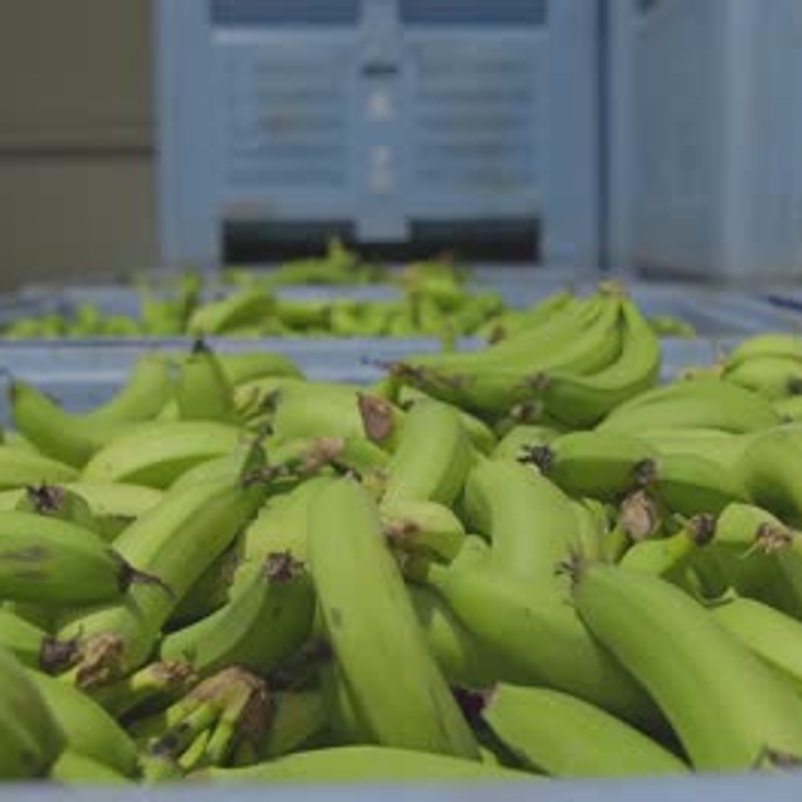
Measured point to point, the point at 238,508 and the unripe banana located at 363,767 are 0.28 m apart.
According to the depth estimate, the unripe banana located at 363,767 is 1.11 m from the camera.
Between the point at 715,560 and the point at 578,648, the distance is 0.14 m.
